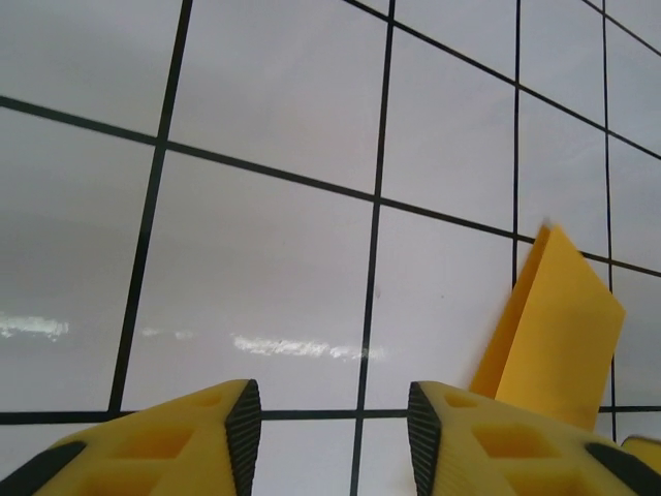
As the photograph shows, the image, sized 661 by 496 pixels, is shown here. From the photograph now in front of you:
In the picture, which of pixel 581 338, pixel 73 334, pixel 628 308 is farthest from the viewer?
pixel 628 308

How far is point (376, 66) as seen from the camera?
0.210 m

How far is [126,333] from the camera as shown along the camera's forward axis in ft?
0.472

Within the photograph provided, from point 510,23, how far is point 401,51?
0.335 ft

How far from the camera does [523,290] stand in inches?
9.52

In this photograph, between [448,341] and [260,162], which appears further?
[448,341]

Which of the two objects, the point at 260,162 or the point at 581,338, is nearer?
the point at 260,162

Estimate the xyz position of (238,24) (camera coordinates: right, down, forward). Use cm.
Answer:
(-3.9, -9.8, 17.7)

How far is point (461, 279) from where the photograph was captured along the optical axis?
0.720 feet

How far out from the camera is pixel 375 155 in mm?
203

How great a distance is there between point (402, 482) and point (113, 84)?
0.208m

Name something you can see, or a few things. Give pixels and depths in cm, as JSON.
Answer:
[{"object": "paper", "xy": [563, 321], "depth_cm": 25.5}]

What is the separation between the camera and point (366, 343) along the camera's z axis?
0.188 meters

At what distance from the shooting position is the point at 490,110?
24.6 centimetres

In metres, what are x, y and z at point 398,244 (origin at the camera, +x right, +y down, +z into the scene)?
(0.034, -0.003, 0.203)

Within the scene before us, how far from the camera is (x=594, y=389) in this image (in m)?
0.263

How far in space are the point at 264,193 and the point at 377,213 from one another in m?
0.057

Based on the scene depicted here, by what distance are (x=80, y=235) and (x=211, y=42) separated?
3.72 inches
